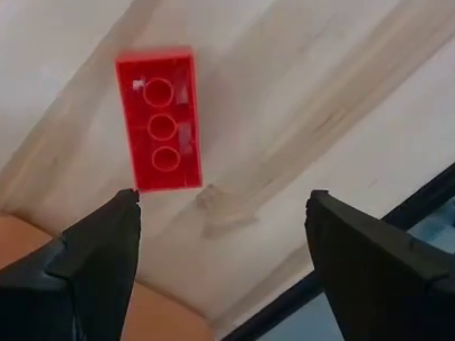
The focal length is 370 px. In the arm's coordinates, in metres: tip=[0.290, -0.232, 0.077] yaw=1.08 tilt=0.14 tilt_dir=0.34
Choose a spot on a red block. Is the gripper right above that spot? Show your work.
Red block: pixel (160, 120)
Going straight down, the gripper lands at: (201, 129)
Error right in the picture ~ -0.018 m
Error up in the picture ~ 0.005 m
Picture right, in the arm's axes = (cos(yaw), sin(yaw)) = (cos(1.08), sin(1.08)) = (0.471, 0.882)
Picture up, in the arm's axes = (-sin(yaw), cos(yaw)) = (-0.882, 0.471)
Move = error right * picture right + error up * picture up = -0.018 * (0.471, 0.882) + 0.005 * (-0.882, 0.471) = (-0.013, -0.014) m
New position = tip + move = (0.290, -0.232) + (-0.013, -0.014) = (0.277, -0.246) m
Distance to move = sqrt((-0.013)**2 + (-0.014)**2) = 0.019 m
Lined up (within 0.02 m)? 0.019 < 0.02, so yes
